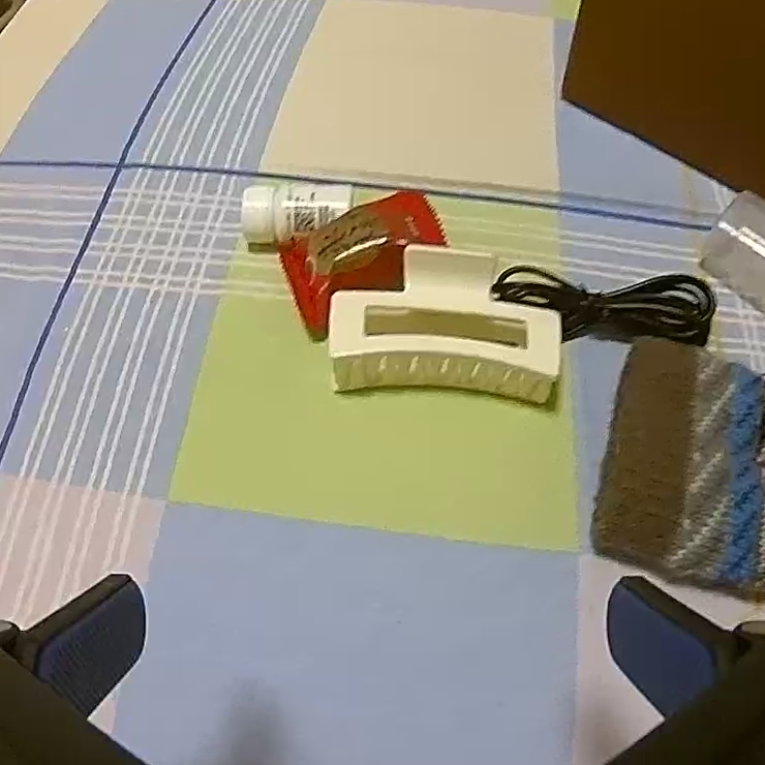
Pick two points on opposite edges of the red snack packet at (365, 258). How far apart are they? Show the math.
True size ≈ 6.7 cm
Endpoints: (293, 295), (439, 222)
Size in the image = √((439 - 293)² + (295 - 222)²) = 163 px
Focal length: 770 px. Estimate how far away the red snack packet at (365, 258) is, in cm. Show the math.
Distance = focal length × true size / size in the image = 770 × 6.7 / 163 = 31.7 cm
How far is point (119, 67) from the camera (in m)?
0.404
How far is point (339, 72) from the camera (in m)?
0.402
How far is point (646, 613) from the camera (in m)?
0.121
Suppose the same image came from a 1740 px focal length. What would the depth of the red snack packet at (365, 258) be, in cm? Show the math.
Distance = focal length × true size / size in the image = 1740 × 6.7 / 163 = 71.5 cm
